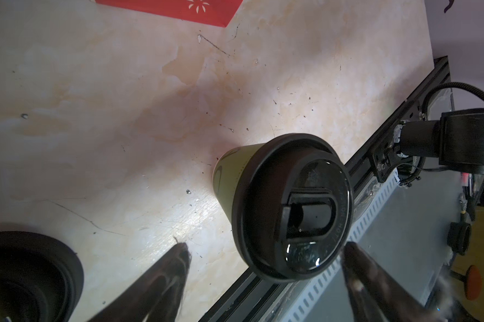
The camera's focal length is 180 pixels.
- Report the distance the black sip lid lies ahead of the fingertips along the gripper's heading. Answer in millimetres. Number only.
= 12
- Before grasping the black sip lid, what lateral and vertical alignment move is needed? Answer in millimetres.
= right 16; up 25
